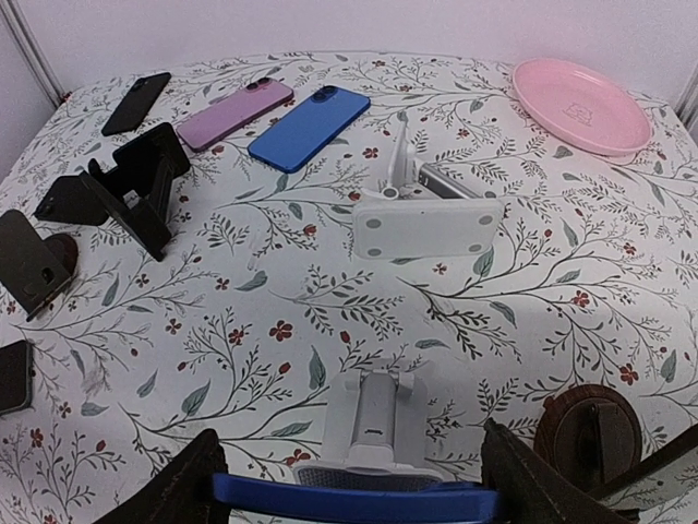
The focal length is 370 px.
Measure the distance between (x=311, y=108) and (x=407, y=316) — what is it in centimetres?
26.9

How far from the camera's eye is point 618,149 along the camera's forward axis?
1.065 feet

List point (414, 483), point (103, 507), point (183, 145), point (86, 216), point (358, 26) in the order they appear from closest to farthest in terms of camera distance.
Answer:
1. point (414, 483)
2. point (103, 507)
3. point (86, 216)
4. point (183, 145)
5. point (358, 26)

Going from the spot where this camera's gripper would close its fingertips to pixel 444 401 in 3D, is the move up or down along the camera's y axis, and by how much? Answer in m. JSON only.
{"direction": "down", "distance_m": 0.044}

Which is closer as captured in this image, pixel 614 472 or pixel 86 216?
pixel 614 472

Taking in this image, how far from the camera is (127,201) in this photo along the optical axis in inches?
14.14

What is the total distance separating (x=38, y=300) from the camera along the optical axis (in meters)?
0.285

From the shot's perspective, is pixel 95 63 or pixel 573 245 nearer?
pixel 573 245

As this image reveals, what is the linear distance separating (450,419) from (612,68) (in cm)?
56.0

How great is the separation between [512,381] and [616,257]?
166 millimetres

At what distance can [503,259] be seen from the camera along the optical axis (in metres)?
0.292

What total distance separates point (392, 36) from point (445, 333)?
42.8 cm

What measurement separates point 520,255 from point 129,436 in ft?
1.145

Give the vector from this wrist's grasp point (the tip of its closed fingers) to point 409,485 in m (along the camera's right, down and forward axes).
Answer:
(0.024, 0.042, 0.042)

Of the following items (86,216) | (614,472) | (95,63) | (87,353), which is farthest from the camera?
(95,63)

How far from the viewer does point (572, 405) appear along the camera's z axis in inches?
8.48

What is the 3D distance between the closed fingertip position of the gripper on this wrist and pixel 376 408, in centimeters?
10.4

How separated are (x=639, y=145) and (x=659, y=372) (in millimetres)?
273

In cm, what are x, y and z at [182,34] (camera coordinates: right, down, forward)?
(-26.8, -36.2, 48.0)

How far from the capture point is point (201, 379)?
253 mm

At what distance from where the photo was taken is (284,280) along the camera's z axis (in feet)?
0.967

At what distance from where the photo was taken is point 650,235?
29.4 cm

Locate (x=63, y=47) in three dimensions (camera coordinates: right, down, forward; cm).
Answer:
(-54.2, -40.2, 47.7)

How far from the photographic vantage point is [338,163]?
362 millimetres

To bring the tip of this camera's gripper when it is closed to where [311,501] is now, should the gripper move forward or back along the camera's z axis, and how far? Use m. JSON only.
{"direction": "back", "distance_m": 0.031}

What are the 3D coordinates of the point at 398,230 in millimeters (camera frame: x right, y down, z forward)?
(35, -21, 262)

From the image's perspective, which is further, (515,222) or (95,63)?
(95,63)
